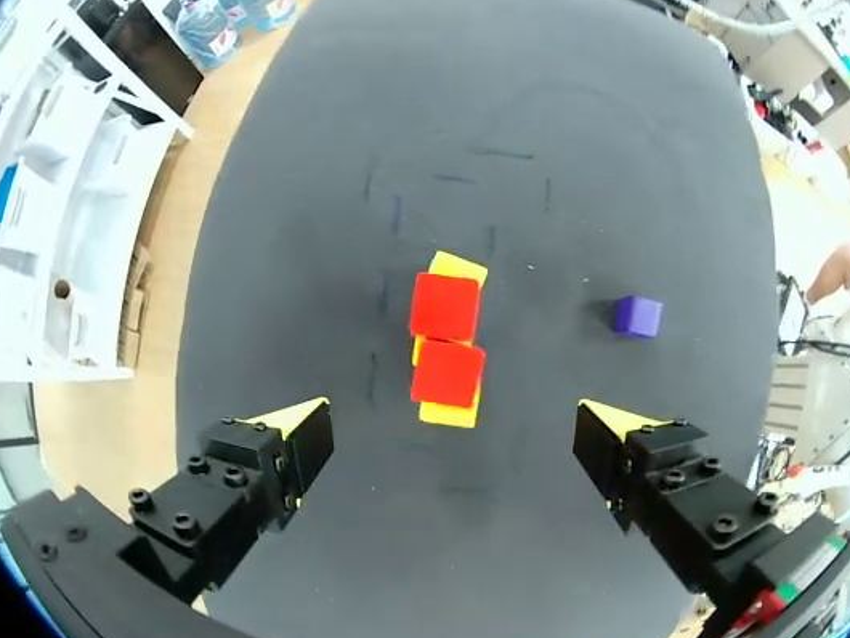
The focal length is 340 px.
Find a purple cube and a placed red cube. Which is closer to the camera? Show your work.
Purple cube: pixel (637, 314), depth: about 24.4 cm
Placed red cube: pixel (448, 371), depth: about 15.5 cm
Comparison: 15.5 < 24.4
Closer: placed red cube
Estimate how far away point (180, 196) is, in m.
1.021
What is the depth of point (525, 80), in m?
0.312
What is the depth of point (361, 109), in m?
0.305
